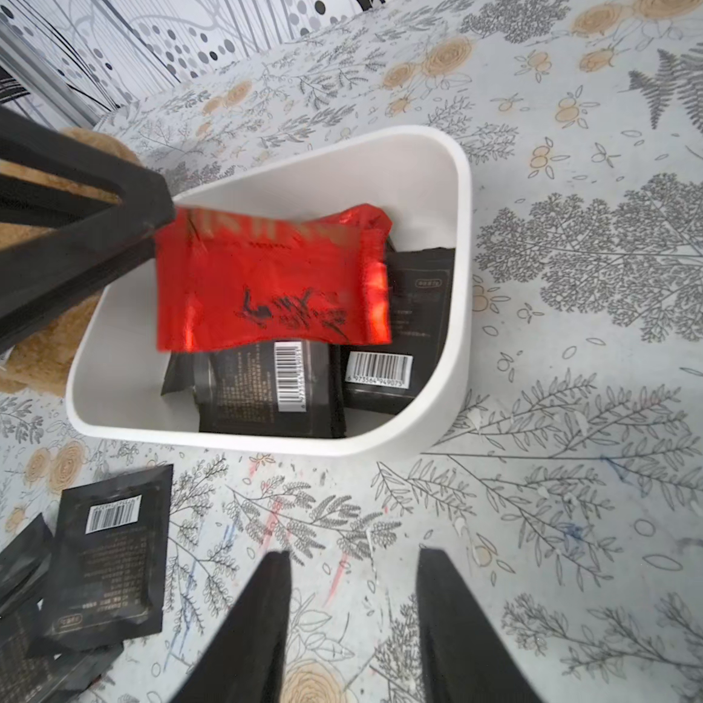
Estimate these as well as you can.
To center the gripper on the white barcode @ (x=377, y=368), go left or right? Right.
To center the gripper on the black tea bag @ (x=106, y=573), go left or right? Left.
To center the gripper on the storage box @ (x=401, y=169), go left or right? Right.
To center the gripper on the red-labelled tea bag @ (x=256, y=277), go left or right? Left.
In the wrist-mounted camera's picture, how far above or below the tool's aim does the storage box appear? Up by 6.6 centimeters.
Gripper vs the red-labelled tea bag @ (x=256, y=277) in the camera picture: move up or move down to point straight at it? Up.
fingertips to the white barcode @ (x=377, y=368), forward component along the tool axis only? 11.4 centimeters.
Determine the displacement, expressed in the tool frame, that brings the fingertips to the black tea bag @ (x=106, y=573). Left by 15.0 centimeters, down by 13.8 centimeters, forward by 9.6 centimeters.
